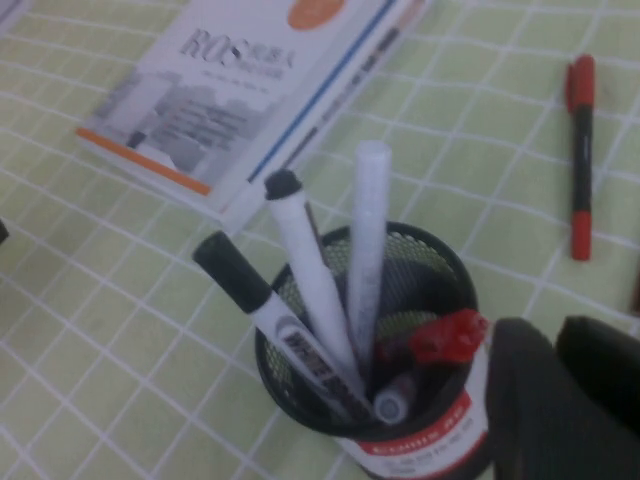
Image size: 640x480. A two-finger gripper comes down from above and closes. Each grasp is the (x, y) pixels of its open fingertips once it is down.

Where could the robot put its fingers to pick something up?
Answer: [[553, 153], [614, 149]]

